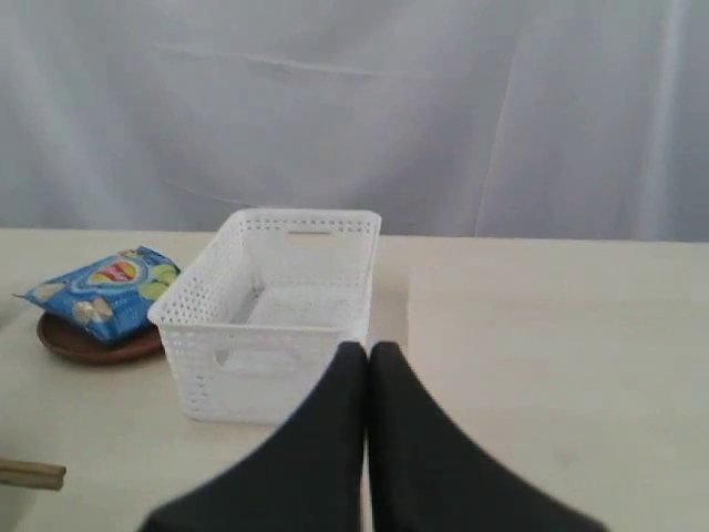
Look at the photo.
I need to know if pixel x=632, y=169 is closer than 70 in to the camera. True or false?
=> True.
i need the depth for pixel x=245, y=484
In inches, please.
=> 2.5
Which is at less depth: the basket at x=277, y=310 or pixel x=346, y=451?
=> pixel x=346, y=451
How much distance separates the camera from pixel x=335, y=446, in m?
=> 0.075
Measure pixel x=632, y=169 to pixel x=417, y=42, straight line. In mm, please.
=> 437
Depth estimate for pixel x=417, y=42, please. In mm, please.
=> 913
